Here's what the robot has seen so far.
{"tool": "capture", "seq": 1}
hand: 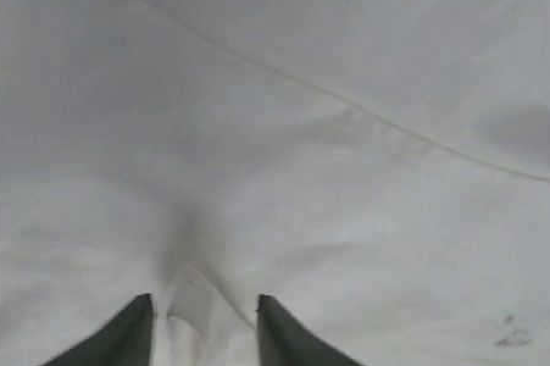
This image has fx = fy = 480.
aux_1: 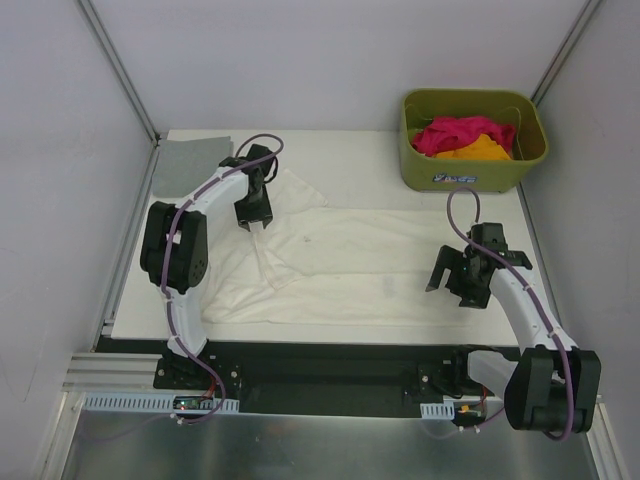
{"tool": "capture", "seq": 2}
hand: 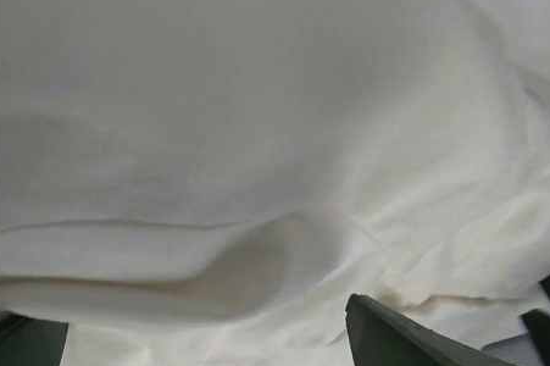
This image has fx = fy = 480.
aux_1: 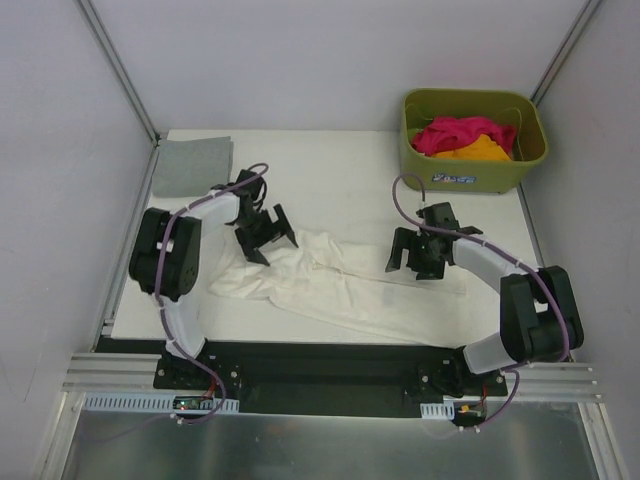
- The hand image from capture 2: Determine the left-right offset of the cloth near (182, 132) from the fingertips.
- Left by 0.005m.
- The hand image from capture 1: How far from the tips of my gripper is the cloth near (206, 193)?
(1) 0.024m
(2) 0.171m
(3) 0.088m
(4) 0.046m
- 4
